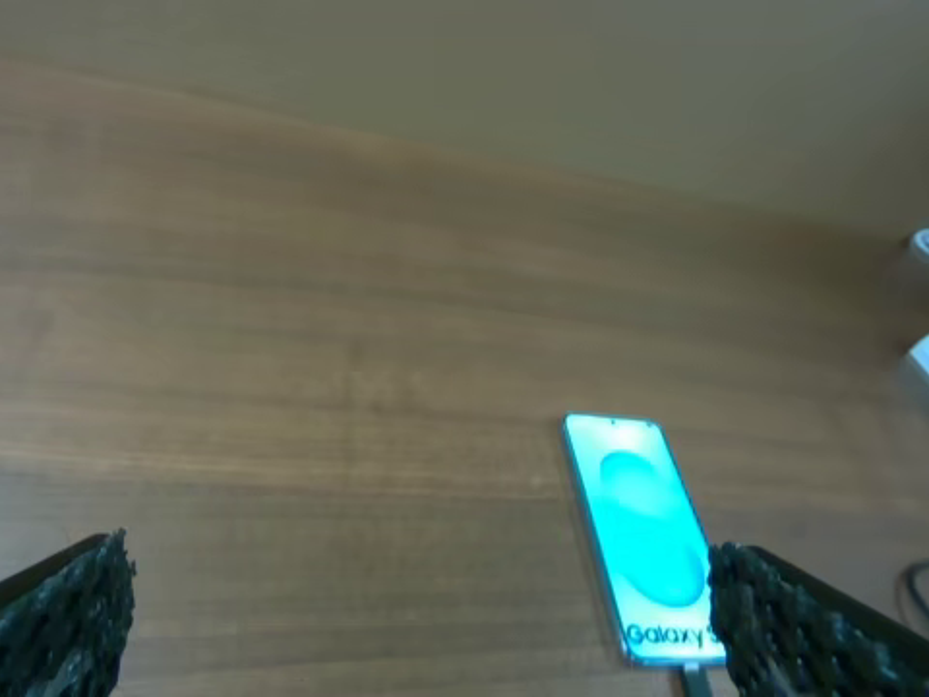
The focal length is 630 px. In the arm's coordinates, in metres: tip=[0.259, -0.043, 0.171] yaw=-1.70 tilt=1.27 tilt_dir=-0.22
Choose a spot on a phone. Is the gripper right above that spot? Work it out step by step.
Phone: at (633, 492)
Where the gripper would land: below the picture
Error right in the picture ≈ 0.169 m
Error up in the picture ≈ 0.156 m
Picture right, in the arm's axes = (cos(yaw), sin(yaw)) = (cos(-1.70), sin(-1.70)) = (-0.129, -0.992)
Picture up, in the arm's axes = (-sin(yaw), cos(yaw)) = (0.992, -0.129)
Move = error right × picture right + error up × picture up = 0.169 × (-0.129, -0.992) + 0.156 × (0.992, -0.129) = (0.133, -0.188) m
New position = tip + move = (0.259, -0.043) + (0.133, -0.188) = (0.392, -0.231) m
Length of the move = √(0.133² + (-0.188)²) = 0.230 m
Lined up (within 0.02 m)? 0.230 ≥ 0.02, so no
